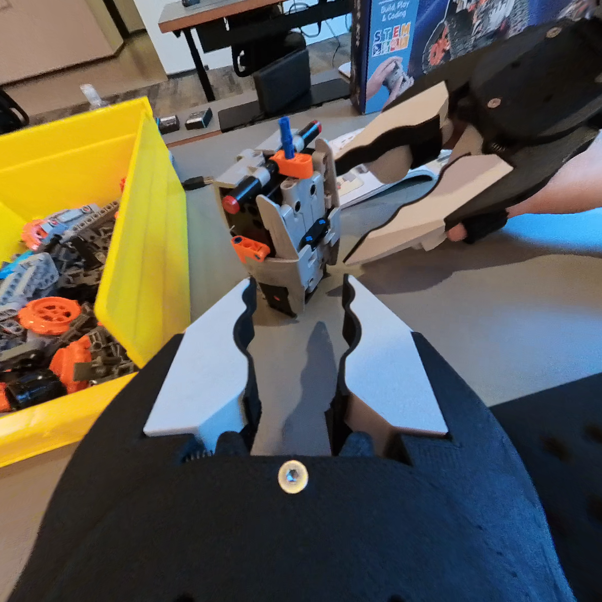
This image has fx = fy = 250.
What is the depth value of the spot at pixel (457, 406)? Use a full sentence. The spot at pixel (457, 406) sits 6.7cm from the camera.
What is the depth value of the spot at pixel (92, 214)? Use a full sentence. The spot at pixel (92, 214) sits 27.3cm from the camera.
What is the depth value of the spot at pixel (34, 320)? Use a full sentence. The spot at pixel (34, 320) sits 19.6cm from the camera.
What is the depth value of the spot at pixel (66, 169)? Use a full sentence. The spot at pixel (66, 169) sits 27.9cm from the camera.
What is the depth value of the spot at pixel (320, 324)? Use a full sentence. The spot at pixel (320, 324) sits 19.7cm from the camera.
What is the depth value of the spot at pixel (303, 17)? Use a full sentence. The spot at pixel (303, 17) sits 124.3cm from the camera.
